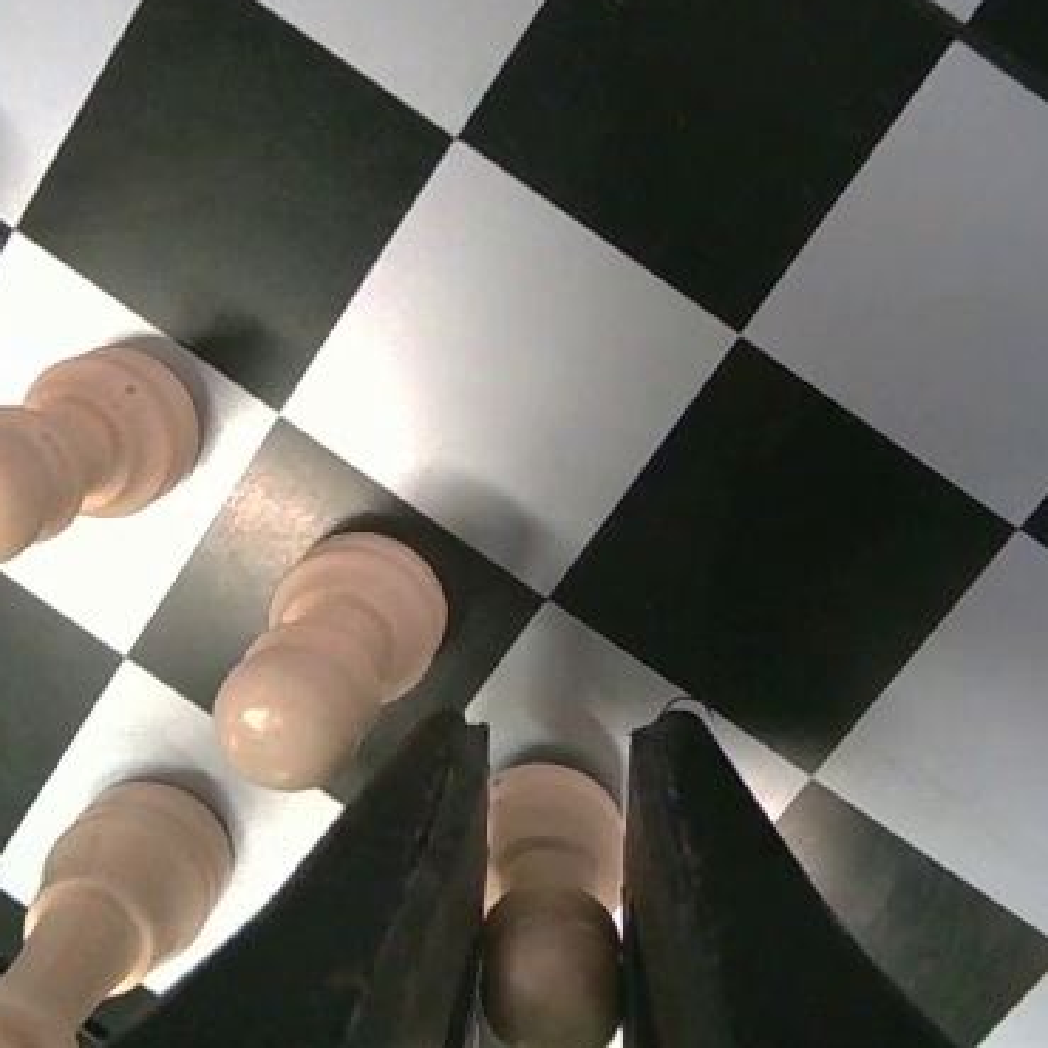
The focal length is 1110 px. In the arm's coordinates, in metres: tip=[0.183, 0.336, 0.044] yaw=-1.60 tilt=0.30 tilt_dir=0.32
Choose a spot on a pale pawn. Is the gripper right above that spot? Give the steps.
Pale pawn: pixel (550, 950)
Spot straight below the gripper: (585, 698)
Gap right in the picture: about 0.000 m
Gap up in the picture: about -0.008 m
Picture right, in the arm's axes = (cos(yaw), sin(yaw)) = (cos(-1.60), sin(-1.60)) = (-0.029, -1.000)
Picture up, in the arm's axes = (-sin(yaw), cos(yaw)) = (1.000, -0.029)
Move = gap right * picture right + gap up * picture up = 0.000 * (-0.029, -1.000) + (-0.008) * (1.000, -0.029) = (-0.008, 0.000) m
Goal = tip + move = (0.183, 0.336) + (-0.008, 0.000) = (0.175, 0.336) m
Length of the move = sqrt((-0.008)^2 + 0.000^2) = 0.008 m
Lined up (within 0.02 m)? 0.008 < 0.02, so yes
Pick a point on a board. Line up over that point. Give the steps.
Board: pixel (584, 355)
Spot straight below the gripper: (585, 698)
Gap right in the picture: about -0.001 m
Gap up in the picture: about 0.034 m
Picture right, in the arm's axes = (cos(yaw), sin(yaw)) = (cos(-1.60), sin(-1.60)) = (-0.029, -1.000)
Picture up, in the arm's axes = (-sin(yaw), cos(yaw)) = (1.000, -0.029)
Move = gap right * picture right + gap up * picture up = -0.001 * (-0.029, -1.000) + 0.034 * (1.000, -0.029) = (0.034, 0.000) m
Goal = tip + move = (0.183, 0.336) + (0.034, 0.000) = (0.217, 0.336) m
Length of the move = sqrt(0.034^2 + 0.000^2) = 0.034 m
Lined up before the move (within 0.02 m)? 0.034 >= 0.02, so no
